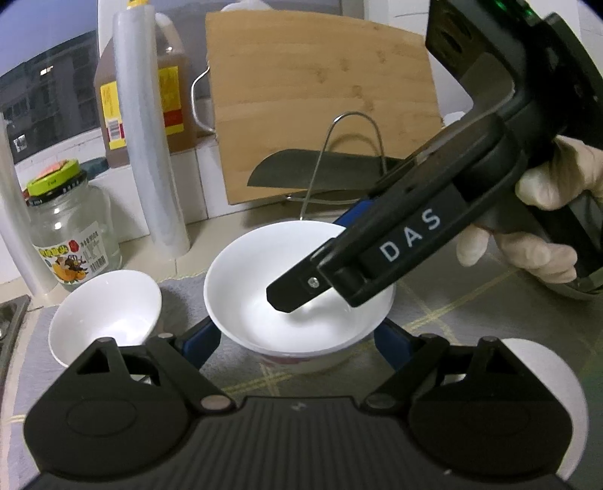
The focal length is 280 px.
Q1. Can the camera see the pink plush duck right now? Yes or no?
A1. no

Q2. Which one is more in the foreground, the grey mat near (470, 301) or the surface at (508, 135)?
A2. the surface at (508, 135)

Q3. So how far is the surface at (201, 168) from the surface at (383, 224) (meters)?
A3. 0.334 m

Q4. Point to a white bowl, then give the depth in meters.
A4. (251, 276), 0.186 m

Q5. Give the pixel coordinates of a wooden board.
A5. (323, 112)

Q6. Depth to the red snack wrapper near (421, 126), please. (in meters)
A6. I'd need a view that shows the red snack wrapper, and this one doesn't.

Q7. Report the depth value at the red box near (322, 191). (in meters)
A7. I don't see the red box anywhere in the frame.

